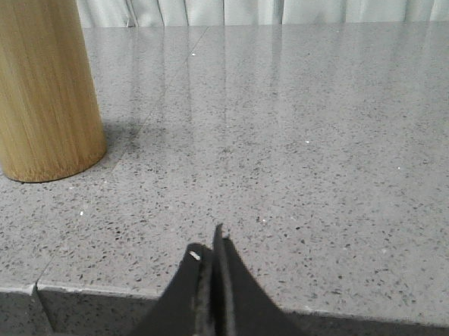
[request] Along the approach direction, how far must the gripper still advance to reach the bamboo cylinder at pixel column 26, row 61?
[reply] 13.9 cm or so.
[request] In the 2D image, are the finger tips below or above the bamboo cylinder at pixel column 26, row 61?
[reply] In the 2D image, the finger tips are below the bamboo cylinder at pixel column 26, row 61.
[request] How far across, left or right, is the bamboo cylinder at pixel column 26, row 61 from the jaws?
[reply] 11.2 cm to the left to line up with the bamboo cylinder at pixel column 26, row 61.
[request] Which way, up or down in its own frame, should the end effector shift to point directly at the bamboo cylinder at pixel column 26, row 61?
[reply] In the tool frame, pointing straight at the bamboo cylinder at pixel column 26, row 61 requires the gripper to move up.
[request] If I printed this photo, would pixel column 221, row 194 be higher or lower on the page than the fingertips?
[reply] In the photo, pixel column 221, row 194 appears higher than the fingertips.
